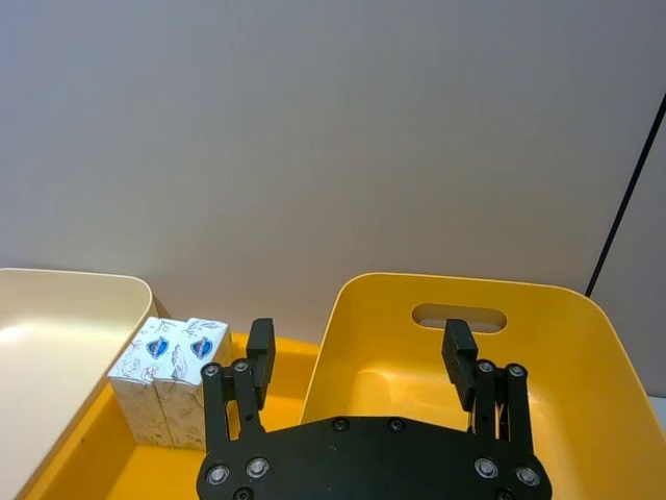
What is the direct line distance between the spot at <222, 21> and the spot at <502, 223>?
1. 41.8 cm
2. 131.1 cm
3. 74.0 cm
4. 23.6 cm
4. 23.6 cm
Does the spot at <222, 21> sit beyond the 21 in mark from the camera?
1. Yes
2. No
2. No
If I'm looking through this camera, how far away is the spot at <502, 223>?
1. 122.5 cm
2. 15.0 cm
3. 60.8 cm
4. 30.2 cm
4. 30.2 cm
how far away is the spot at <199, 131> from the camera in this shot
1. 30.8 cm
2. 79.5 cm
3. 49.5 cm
1. 30.8 cm
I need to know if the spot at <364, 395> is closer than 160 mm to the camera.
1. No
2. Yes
1. No
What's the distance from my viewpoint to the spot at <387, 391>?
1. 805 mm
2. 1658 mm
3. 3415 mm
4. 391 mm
4. 391 mm
